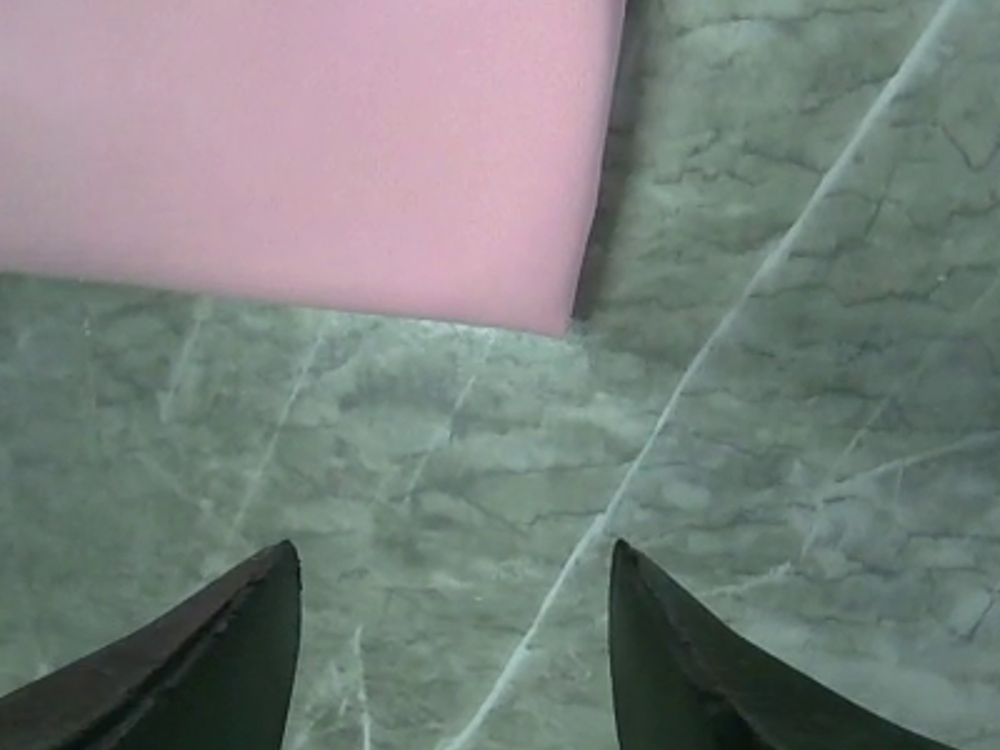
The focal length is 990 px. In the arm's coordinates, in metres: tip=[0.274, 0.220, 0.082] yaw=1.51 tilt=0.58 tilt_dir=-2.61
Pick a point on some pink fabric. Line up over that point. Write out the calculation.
Pink fabric: at (301, 81)
Going straight down, the gripper lands at: (577, 416)
Offset right in the picture ≈ -0.052 m
Offset up in the picture ≈ 0.067 m
Picture right, in the arm's axes = (cos(yaw), sin(yaw)) = (cos(1.51), sin(1.51)) = (0.061, 0.998)
Picture up, in the arm's axes = (-sin(yaw), cos(yaw)) = (-0.998, 0.061)
Move = offset right × picture right + offset up × picture up = -0.052 × (0.061, 0.998) + 0.067 × (-0.998, 0.061) = (-0.070, -0.048) m
Target = tip + move = (0.274, 0.220) + (-0.070, -0.048) = (0.204, 0.172) m
Distance to move = √((-0.070)² + (-0.048)²) = 0.085 m
Lined up before the move (within 0.02 m)? 0.085 ≥ 0.02, so no
